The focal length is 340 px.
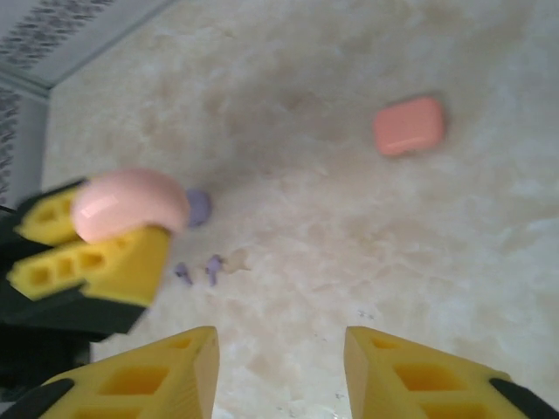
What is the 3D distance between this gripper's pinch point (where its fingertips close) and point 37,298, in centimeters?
11.0

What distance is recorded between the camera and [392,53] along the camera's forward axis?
335 millimetres

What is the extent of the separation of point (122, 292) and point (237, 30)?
1.380 feet

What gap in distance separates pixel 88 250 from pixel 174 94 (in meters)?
0.418

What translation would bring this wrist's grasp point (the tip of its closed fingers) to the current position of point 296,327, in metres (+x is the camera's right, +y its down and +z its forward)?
(0.016, 0.080, 0.251)

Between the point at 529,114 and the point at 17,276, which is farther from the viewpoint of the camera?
the point at 529,114

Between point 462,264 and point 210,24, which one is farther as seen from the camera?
point 210,24

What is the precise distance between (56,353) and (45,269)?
0.051m

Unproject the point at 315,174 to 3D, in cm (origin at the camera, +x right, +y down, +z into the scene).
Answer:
(3.8, -4.1, 36.0)

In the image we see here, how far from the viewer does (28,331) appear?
158mm

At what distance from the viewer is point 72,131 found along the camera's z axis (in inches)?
26.33

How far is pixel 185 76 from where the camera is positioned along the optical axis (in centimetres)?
50.4

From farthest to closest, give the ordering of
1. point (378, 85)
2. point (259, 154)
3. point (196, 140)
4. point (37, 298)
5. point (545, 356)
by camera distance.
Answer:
point (196, 140), point (259, 154), point (378, 85), point (545, 356), point (37, 298)

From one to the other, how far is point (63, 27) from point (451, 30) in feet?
2.215

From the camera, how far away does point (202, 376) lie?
7.7 centimetres

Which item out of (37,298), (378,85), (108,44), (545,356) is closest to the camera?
(37,298)

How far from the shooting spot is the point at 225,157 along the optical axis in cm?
43.4

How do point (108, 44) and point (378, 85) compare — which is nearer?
point (378, 85)

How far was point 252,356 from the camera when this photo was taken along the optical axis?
366 mm

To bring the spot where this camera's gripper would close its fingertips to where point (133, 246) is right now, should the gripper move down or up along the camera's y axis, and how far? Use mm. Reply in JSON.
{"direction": "up", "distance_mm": 21}

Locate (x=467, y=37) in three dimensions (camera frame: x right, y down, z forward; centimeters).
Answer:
(16.5, -15.5, 29.9)

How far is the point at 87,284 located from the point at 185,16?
51.9cm

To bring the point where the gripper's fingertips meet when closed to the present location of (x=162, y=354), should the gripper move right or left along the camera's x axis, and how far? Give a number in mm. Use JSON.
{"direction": "left", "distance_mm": 26}

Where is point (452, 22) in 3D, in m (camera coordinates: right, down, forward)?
(0.157, -0.173, 0.308)

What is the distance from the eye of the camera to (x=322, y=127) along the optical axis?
365 mm

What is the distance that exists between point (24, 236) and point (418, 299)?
0.276m

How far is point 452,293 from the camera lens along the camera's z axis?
275 millimetres
